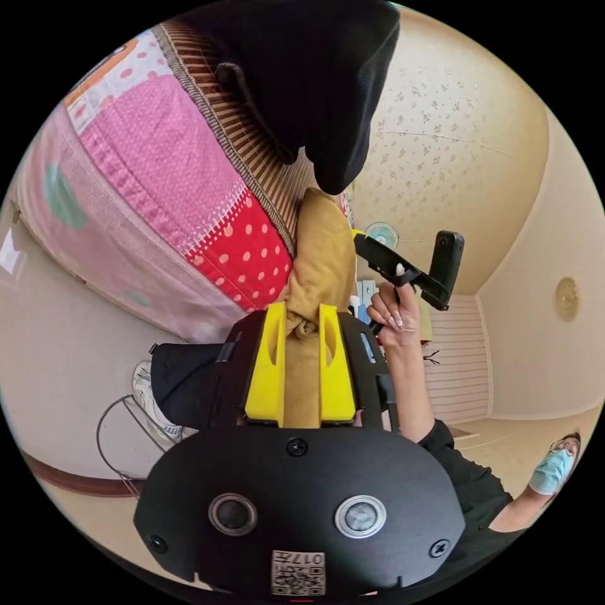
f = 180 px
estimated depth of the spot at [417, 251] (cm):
229.2
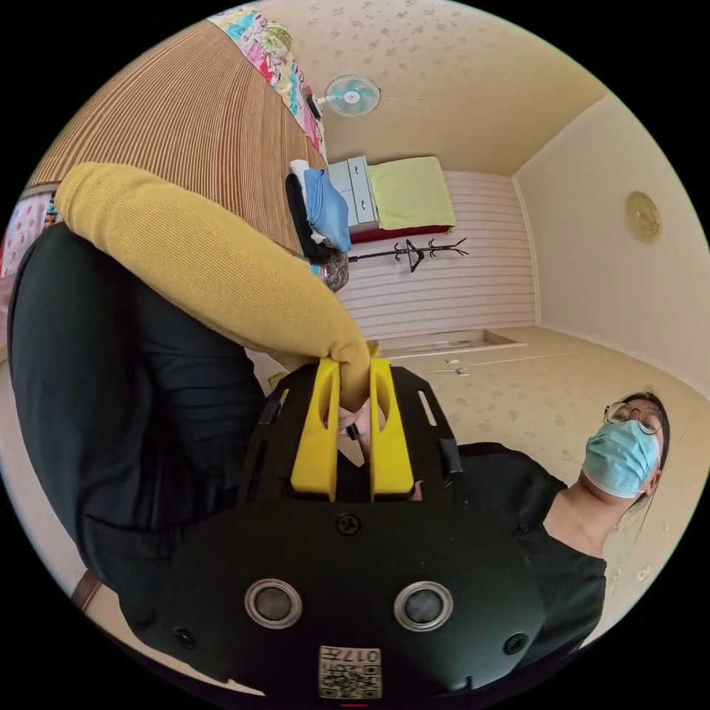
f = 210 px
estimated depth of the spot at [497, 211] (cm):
218.9
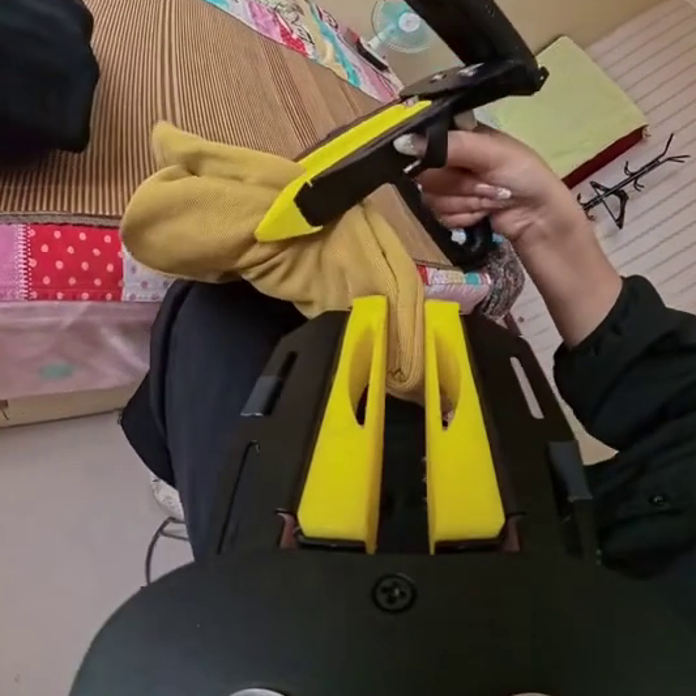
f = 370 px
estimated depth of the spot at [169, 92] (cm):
57.7
